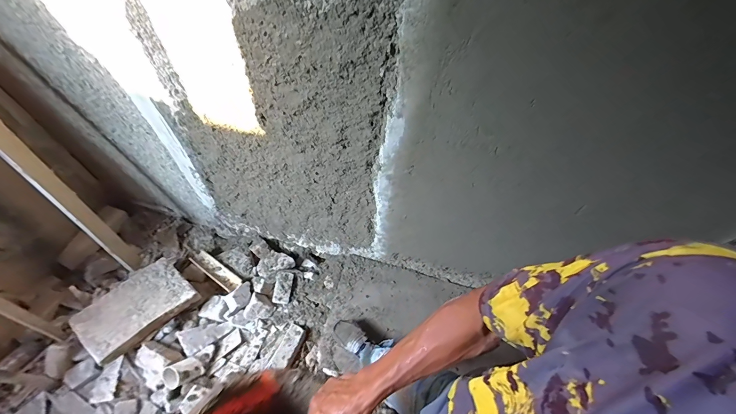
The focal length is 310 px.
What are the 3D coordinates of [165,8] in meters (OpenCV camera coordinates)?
(-0.467, -0.460, 0.714)

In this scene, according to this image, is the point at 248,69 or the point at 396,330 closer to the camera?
the point at 248,69

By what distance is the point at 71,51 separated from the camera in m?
0.901

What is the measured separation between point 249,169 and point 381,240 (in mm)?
589

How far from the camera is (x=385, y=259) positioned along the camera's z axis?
1457mm

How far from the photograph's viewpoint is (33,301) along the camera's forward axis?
1341 millimetres

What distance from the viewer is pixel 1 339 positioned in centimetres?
121.4

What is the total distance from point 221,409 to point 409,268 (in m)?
1.046

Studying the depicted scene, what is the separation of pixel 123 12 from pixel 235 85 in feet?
0.948

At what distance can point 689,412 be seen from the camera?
152mm

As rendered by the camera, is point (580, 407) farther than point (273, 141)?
No

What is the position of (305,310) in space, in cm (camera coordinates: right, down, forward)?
(-29.5, 48.7, 145.0)

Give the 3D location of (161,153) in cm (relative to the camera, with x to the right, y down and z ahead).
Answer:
(-82.6, -21.3, 123.5)

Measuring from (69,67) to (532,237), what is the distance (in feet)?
5.238

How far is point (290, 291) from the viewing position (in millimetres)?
1469

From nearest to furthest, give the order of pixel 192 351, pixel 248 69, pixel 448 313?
pixel 448 313 → pixel 248 69 → pixel 192 351

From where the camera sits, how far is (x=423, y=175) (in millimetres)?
921

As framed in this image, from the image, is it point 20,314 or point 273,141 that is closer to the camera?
point 273,141

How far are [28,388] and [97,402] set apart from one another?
266 millimetres

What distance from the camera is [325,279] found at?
1.504 m

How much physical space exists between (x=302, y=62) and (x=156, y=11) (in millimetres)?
362

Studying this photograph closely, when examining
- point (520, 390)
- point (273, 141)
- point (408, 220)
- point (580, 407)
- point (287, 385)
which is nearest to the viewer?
point (580, 407)

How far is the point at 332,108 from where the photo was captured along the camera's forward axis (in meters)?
0.825
